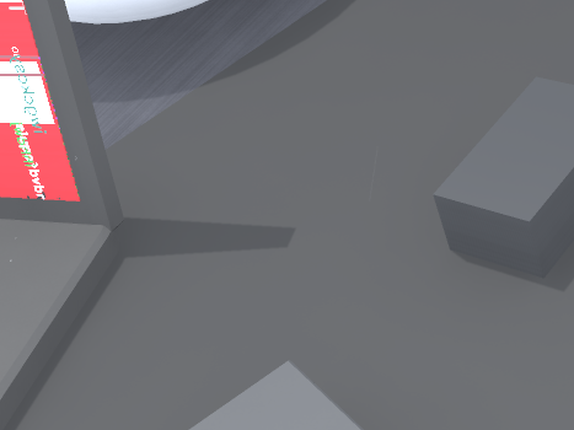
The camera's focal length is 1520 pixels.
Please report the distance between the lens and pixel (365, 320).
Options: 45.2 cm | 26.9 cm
45.2 cm
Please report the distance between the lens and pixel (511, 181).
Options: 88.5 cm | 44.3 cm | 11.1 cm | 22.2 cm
44.3 cm
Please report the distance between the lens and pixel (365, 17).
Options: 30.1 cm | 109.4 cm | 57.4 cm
57.4 cm
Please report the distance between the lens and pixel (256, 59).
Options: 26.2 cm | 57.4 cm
57.4 cm
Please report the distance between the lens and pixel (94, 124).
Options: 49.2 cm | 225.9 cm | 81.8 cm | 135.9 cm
49.2 cm
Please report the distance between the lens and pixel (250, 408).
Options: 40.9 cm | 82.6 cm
40.9 cm
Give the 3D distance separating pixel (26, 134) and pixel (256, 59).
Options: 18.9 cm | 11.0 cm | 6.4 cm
11.0 cm
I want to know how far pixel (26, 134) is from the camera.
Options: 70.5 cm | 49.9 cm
49.9 cm
